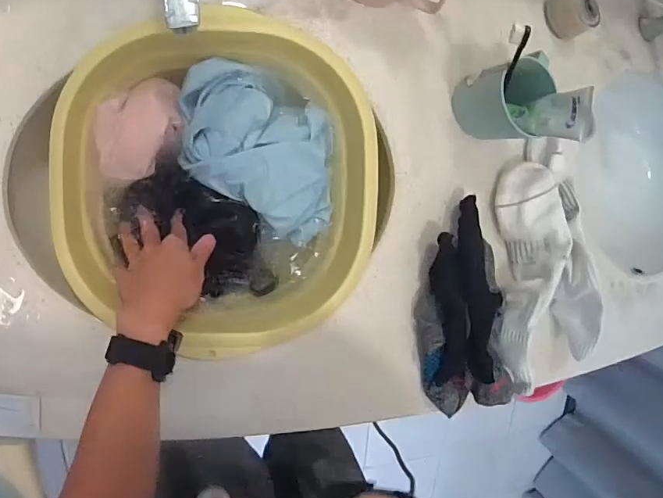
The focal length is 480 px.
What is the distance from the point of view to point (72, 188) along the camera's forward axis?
438 mm

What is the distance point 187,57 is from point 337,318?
0.333 metres

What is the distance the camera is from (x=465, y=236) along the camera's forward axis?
518mm

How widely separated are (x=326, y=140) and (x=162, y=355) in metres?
0.292

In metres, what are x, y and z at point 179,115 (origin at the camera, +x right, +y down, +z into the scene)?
(-0.161, -0.147, 0.491)

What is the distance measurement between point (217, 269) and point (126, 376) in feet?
0.608

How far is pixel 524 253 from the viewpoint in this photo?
55.7 centimetres

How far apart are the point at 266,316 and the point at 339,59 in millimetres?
284

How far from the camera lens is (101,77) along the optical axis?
45.0cm

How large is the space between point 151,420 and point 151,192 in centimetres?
25.8

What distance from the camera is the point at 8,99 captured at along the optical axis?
40.0 cm

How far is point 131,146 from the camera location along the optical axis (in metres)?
0.473

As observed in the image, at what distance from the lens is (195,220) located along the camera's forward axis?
0.514m

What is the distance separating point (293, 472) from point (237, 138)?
45.1 cm

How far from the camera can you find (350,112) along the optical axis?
1.636 feet

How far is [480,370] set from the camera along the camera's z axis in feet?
1.730

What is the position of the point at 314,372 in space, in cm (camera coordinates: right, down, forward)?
(-1.5, 13.6, 52.2)

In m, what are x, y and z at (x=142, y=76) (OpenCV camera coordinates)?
(-0.201, -0.195, 0.480)
